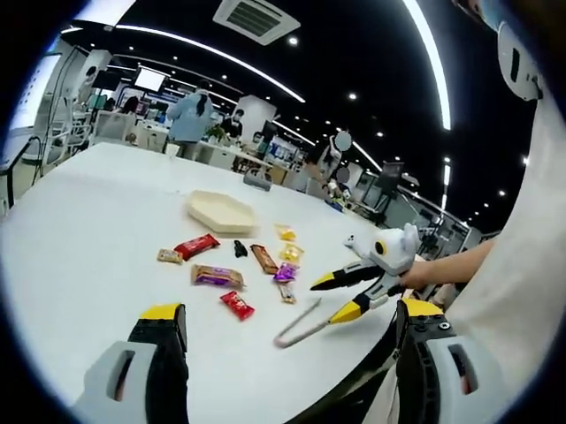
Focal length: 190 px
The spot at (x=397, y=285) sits 26.1 centimeters from the camera.
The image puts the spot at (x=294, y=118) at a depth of 528.6 centimeters.
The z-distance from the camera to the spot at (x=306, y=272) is 41.8 centimeters.
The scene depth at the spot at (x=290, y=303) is 29.6 centimeters.
